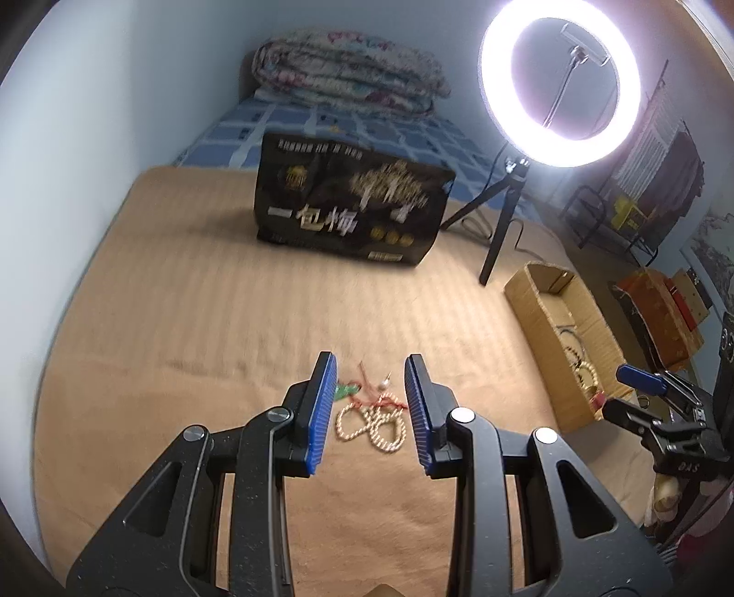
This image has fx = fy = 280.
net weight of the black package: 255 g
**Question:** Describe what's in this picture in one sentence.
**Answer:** Two dark gripper jaws with blue pads reach over a brown-covered surface with a beaded string, a black package with Chinese characters, an open cardboard box and a lit ring light, with a bed behind.

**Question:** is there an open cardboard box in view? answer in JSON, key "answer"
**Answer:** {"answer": "yes"}

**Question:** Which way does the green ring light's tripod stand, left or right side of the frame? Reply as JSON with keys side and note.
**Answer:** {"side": "right", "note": "the ring light glows white, not green"}

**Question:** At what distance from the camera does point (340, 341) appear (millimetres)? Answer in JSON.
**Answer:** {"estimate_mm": 298}

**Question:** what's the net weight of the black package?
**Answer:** The black package's net weight is 255 g.

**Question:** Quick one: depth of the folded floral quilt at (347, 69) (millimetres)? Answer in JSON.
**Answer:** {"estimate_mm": 782}

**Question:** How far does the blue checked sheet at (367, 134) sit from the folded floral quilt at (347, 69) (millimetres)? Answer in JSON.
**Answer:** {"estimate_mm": 320}

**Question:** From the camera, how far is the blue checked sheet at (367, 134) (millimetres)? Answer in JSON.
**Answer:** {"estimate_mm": 769}

